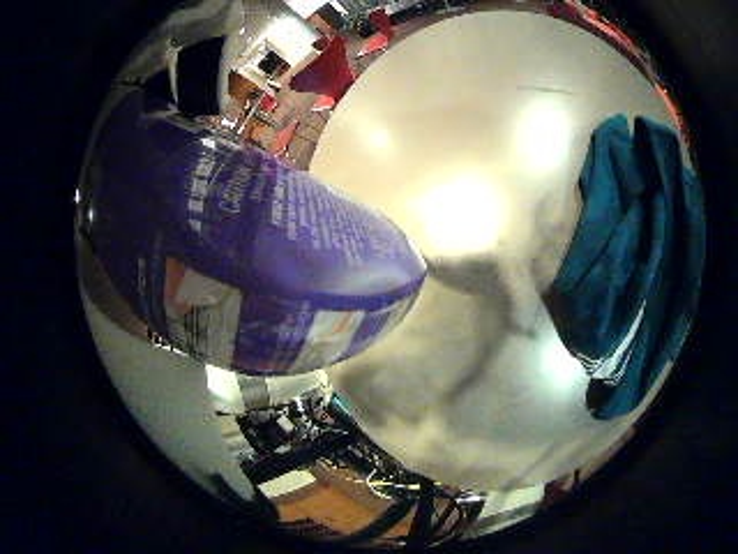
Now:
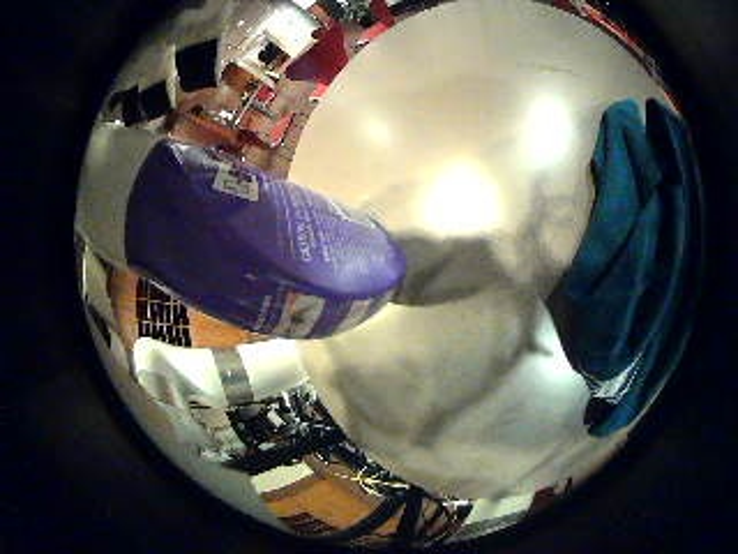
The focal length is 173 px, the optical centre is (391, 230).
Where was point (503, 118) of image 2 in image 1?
[501, 139]
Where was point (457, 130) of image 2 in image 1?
[459, 150]
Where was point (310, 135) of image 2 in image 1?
[324, 150]
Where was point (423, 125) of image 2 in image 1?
[428, 146]
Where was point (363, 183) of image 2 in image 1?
[374, 199]
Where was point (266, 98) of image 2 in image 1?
[268, 107]
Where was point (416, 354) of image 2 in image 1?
[426, 352]
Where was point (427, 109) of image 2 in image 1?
[432, 130]
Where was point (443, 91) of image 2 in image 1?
[446, 111]
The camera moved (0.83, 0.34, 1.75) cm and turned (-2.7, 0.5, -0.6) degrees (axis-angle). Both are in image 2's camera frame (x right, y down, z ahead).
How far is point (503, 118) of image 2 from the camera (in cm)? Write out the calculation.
Match in image 1: (501, 139)
Lens distortion: too large to triangulate
Depth by eye ≈ 11.5 cm
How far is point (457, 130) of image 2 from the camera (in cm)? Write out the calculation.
Match in image 1: (459, 150)
Lens distortion: too large to triangulate
Depth by eye ≈ 13.4 cm
